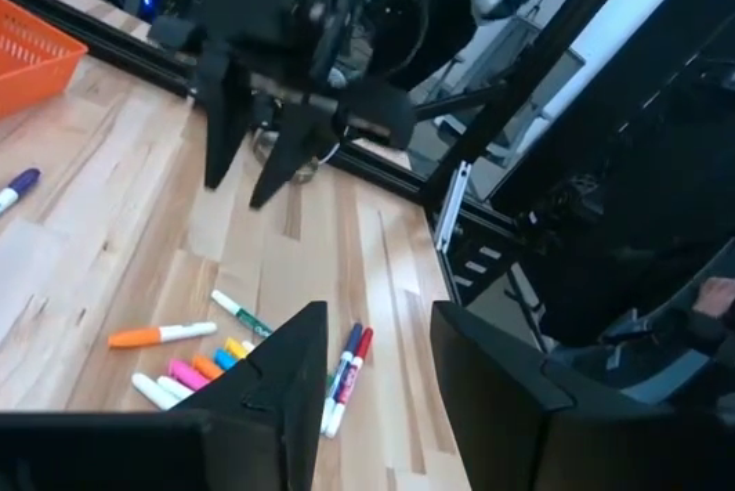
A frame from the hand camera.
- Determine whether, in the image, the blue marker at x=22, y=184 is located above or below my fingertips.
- above
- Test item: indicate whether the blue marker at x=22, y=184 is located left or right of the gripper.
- left
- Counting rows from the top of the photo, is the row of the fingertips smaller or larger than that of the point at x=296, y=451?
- smaller
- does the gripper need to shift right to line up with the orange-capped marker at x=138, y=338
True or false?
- false
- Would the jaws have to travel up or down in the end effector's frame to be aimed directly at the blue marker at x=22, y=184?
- down
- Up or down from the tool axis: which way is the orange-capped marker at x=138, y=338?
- down
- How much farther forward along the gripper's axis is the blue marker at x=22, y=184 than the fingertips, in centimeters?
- approx. 28.5 centimeters
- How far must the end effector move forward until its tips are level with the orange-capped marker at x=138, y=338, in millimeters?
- approx. 205 millimeters
